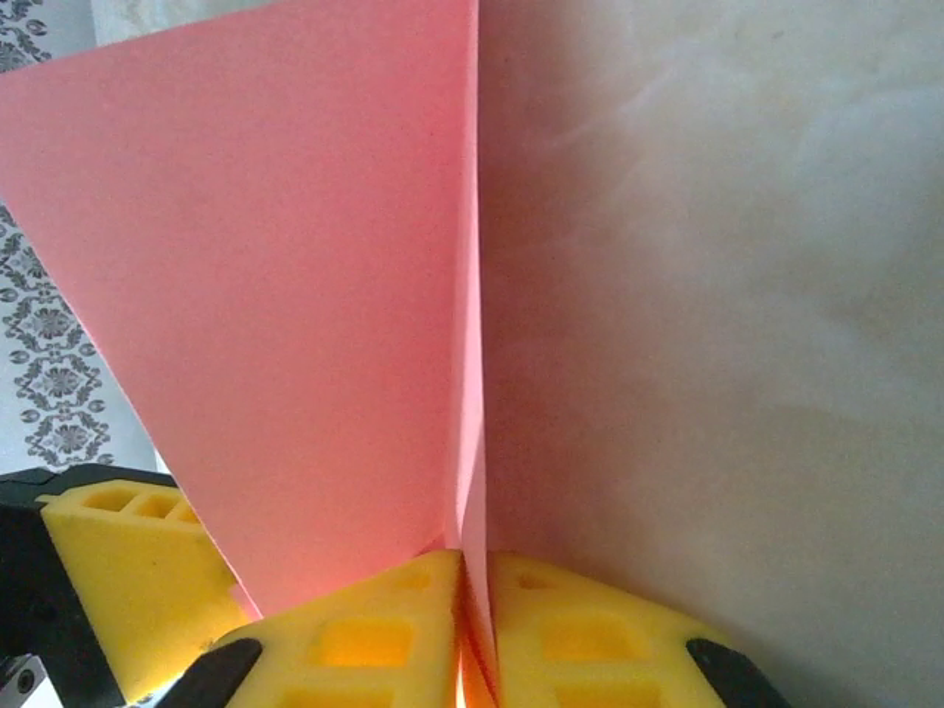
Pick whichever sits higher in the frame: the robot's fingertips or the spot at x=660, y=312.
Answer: the spot at x=660, y=312
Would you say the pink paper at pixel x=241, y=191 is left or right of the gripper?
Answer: left
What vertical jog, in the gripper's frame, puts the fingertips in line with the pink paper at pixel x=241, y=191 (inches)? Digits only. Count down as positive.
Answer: -2.2
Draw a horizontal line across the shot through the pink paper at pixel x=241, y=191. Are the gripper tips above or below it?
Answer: below
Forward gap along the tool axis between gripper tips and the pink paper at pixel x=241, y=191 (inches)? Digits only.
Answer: 1.2
